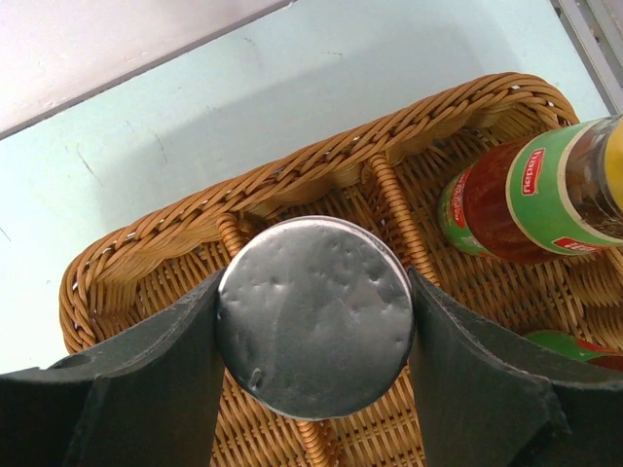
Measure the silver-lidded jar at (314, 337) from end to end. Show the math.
Actual size ≈ 5.5 cm
Opposite edges: (314, 216), (314, 418)
Apparent size = 418 - 216 = 202 px
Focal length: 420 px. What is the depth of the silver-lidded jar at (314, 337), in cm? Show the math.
Depth = focal length × actual size / apparent size = 420 × 5.5 / 202 = 11.4 cm
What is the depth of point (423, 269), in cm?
21.2
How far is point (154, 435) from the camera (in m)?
0.076
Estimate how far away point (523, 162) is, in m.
0.134
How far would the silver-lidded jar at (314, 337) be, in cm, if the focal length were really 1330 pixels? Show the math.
Depth = focal length × actual size / apparent size = 1330 × 5.5 / 202 = 36.2 cm
